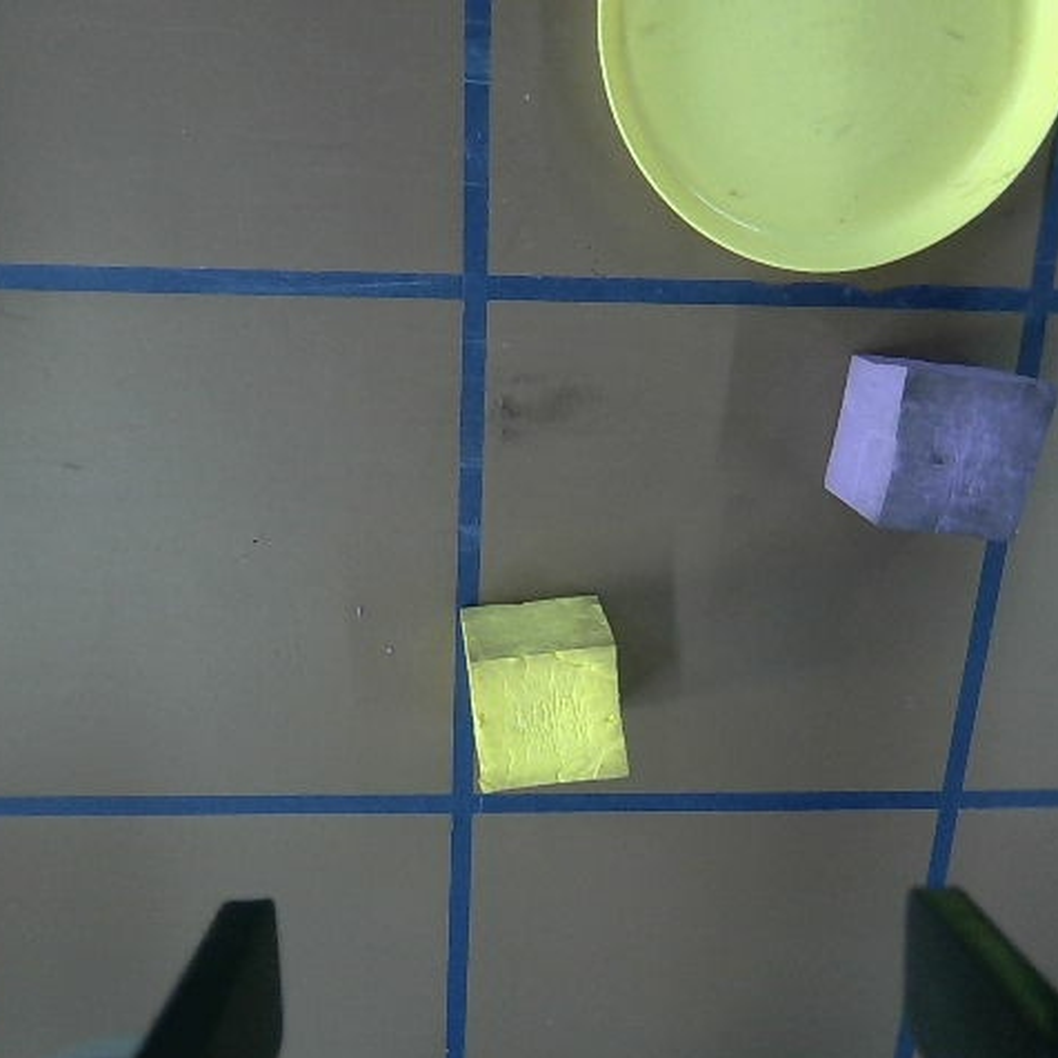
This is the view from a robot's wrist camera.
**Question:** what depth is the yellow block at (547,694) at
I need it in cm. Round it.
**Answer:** I'd estimate 41 centimetres.

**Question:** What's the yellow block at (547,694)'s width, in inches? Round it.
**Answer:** Maybe 2 inches.

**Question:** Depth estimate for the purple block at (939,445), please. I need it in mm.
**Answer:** Somewhere near 385 millimetres.

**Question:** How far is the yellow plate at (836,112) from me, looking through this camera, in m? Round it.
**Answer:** Around 0.40 metres.

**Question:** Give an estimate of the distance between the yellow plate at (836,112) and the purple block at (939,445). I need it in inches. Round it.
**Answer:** Estimated: 5 inches.

